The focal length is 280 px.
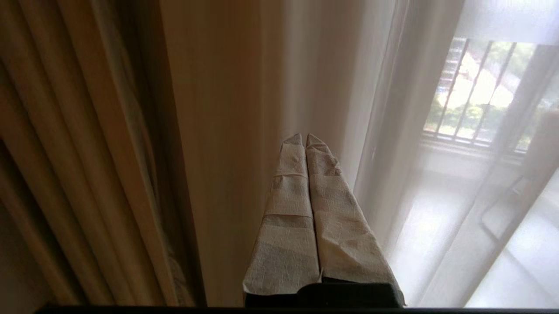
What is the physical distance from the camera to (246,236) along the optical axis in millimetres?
667

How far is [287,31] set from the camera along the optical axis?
421mm

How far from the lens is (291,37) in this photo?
426mm

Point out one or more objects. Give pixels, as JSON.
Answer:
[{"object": "heavy beige drape", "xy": [87, 131]}, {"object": "sheer", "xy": [392, 131]}]

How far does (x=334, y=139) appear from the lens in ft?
1.75

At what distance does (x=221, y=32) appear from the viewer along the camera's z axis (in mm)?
437

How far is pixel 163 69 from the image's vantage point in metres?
0.51

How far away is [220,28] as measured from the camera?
1.421ft
